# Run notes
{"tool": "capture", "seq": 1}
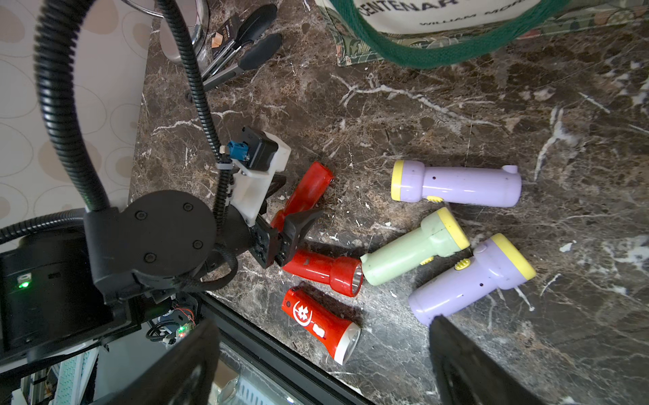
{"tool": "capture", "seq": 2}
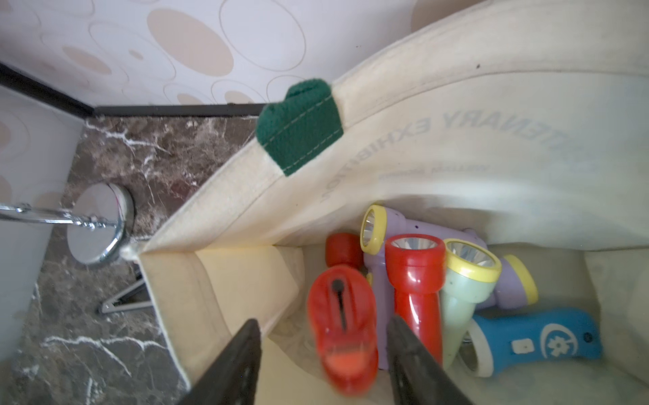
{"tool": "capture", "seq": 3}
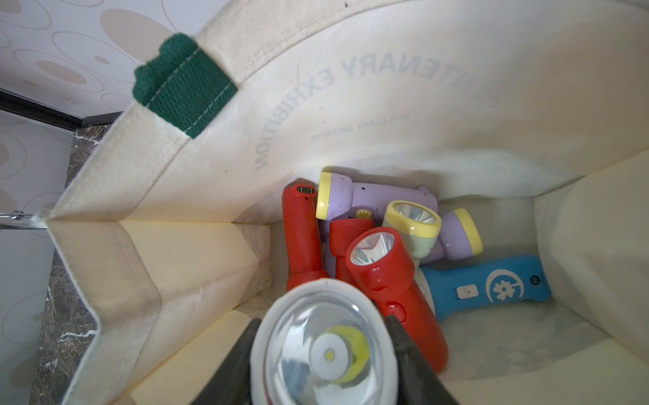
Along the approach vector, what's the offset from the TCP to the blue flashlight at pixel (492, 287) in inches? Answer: Approximately 3.5 inches.
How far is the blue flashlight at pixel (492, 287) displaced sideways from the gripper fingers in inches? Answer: 5.9 inches right.
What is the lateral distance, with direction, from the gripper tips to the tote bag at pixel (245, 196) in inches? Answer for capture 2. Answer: 1.6 inches left.
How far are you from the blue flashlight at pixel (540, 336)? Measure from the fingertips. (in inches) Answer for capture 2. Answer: Approximately 9.0 inches.
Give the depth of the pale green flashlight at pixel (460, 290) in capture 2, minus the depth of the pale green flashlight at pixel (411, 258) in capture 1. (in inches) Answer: -3.1 inches.
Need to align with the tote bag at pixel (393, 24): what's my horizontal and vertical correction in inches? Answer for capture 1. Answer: 2.2 inches right / 4.9 inches up.
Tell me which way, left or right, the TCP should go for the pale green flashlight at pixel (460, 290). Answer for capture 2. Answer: Right.
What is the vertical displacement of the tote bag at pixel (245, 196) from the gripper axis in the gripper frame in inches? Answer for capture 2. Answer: 1.5 inches up.
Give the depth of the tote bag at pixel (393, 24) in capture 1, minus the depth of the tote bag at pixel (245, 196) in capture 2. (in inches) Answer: 2.8 inches.
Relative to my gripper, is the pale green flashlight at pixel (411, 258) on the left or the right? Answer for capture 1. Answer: Right.
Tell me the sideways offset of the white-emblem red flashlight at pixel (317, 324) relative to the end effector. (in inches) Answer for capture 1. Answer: 0.4 inches left.
